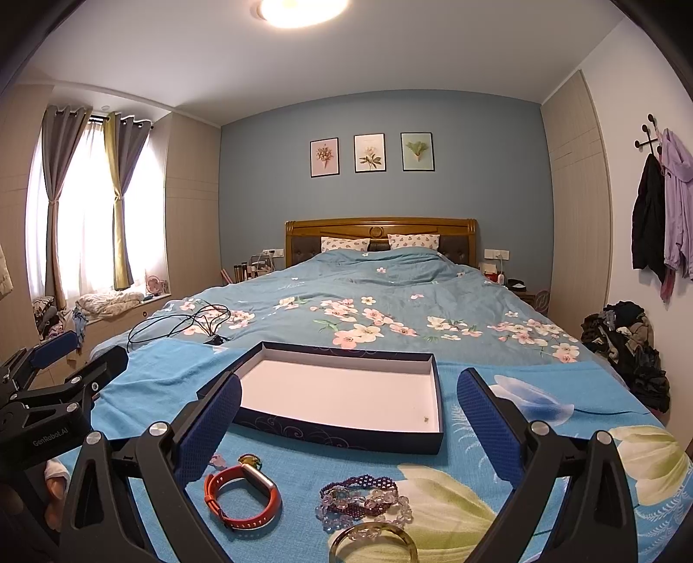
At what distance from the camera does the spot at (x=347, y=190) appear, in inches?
93.8 in or so.
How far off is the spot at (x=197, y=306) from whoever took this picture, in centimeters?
110.4 cm, roughly.
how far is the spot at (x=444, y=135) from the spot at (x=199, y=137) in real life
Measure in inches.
Around 101.5 in.
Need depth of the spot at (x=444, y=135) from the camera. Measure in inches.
Looks like 79.8 in.
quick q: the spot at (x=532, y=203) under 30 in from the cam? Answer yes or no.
no
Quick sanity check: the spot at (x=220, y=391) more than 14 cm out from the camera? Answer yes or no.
no
